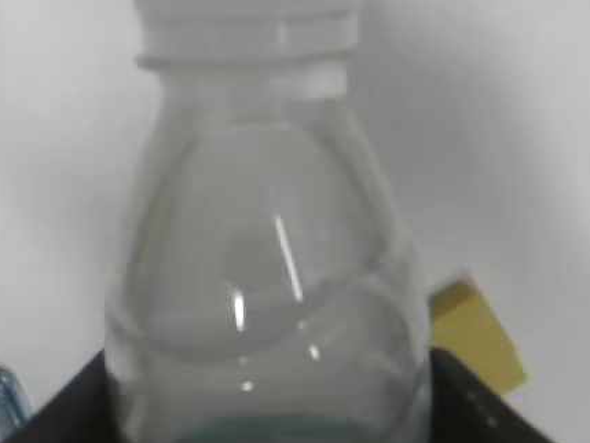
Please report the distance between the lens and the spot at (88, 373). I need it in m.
I'd estimate 0.104 m.
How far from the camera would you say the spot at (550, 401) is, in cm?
Approximately 21.6 cm.
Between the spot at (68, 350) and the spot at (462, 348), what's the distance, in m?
Around 0.111 m, point to point.
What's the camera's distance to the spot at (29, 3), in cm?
15.9 cm or so.
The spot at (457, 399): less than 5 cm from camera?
nope
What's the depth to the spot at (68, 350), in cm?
Somewhere near 18.7 cm.
